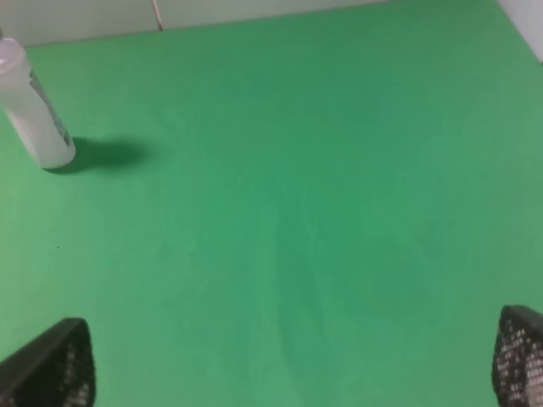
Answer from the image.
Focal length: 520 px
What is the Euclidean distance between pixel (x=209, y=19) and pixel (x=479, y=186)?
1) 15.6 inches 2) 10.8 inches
1) 15.6 inches

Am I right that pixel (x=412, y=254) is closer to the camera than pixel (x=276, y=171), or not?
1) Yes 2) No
1) Yes

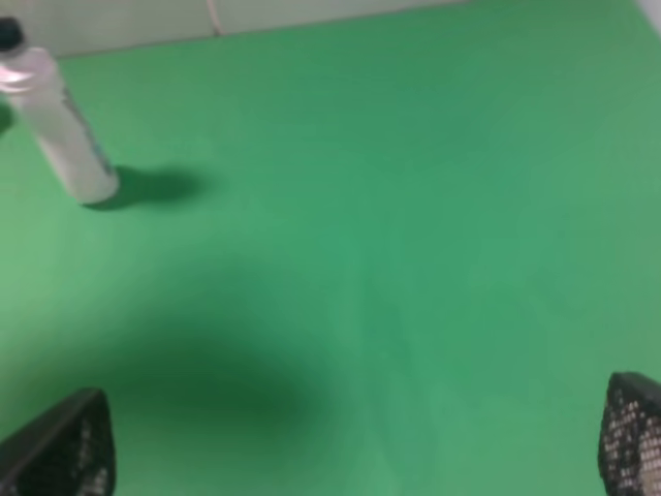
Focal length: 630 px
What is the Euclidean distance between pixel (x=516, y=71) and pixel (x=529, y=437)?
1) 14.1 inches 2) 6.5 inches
1) 14.1 inches

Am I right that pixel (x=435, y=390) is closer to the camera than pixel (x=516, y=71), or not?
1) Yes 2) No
1) Yes

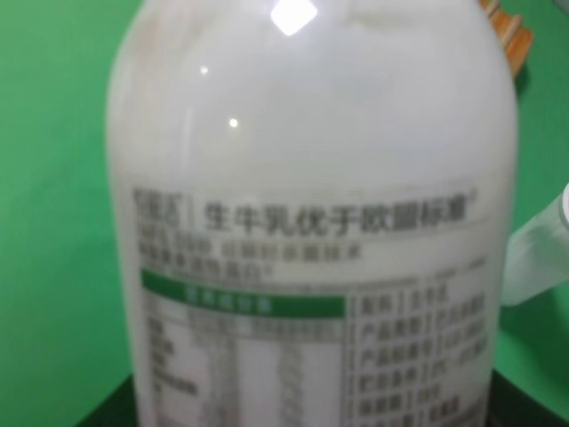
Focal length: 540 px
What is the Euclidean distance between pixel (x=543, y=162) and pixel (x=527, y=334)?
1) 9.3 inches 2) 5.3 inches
2) 5.3 inches

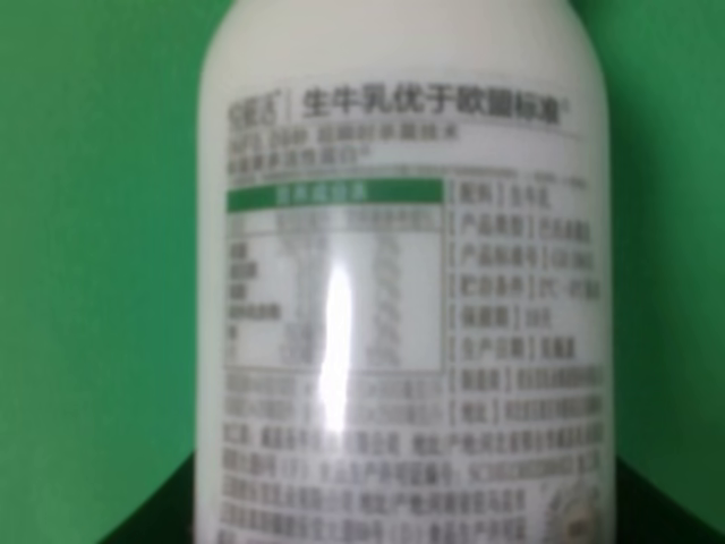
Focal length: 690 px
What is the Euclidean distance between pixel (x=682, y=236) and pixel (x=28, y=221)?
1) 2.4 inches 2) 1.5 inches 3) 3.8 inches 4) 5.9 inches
4) 5.9 inches

